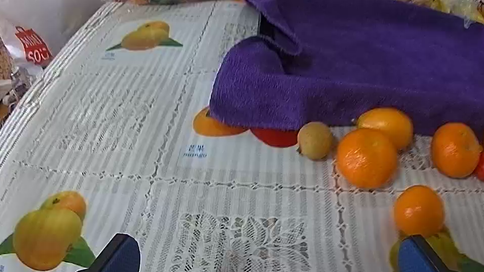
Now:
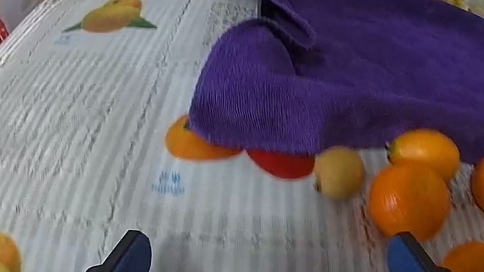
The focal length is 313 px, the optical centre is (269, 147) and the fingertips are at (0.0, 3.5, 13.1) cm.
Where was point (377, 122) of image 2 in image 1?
[345, 105]
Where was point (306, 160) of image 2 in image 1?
[293, 133]
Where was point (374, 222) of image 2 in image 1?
[343, 176]
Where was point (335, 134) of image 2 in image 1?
[314, 115]
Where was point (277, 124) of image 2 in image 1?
[270, 109]
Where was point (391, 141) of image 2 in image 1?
[356, 118]
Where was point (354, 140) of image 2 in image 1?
[328, 118]
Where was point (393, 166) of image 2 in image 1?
[351, 133]
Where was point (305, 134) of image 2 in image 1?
[291, 116]
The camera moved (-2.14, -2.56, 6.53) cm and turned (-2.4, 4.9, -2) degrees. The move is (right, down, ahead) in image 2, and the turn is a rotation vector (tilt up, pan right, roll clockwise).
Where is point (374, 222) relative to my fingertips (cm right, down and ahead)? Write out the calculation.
Same point in image 1: (343, 176)
Lens distortion: too large to triangulate
Depth by eye ~ 13.8 cm
Right of the camera ~ 4.9 cm
Down from the camera ~ 3.5 cm
Offset = (right, down, depth) - fingertips = (4.9, 3.5, 13.8) - (0.0, 3.5, 13.1) = (4.9, 0.0, 0.7) cm
If I closed now, would that point be between the fingertips? maybe
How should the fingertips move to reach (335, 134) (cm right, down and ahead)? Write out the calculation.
Same point in image 1: (314, 115)
Lens distortion: small
With the camera's turn undone = (314, 115) rotated by (2.4, -4.9, 2) degrees = (288, 103)
Shift in x = 288 - 335 = -47 px
Pixels from centre = 288 - 269 = 19 px
Depth = (focal length * move right - pixels from centre * move ahead) / shift = (313 * (-2.14) - 19 * 6.53) / (-47) = (-669.82 - 124.07) / (-47) = -793.89 / (-47) = 16.9 cm
Right of the camera = (x - centre x) * depth / focal length = (335 - 269) * 16.9 / 313 = 3.6 cm
Down from the camera = (y - centre y) * depth / focal length = (134 - 147) * 16.9 / 313 = -0.7 cm
Offset = (right, down, depth) - fingertips = (3.6, -0.7, 16.9) - (0.0, 3.5, 13.1) = (3.6, -4.2, 3.8) cm
If I closed now, would that point be between the fingertips? no
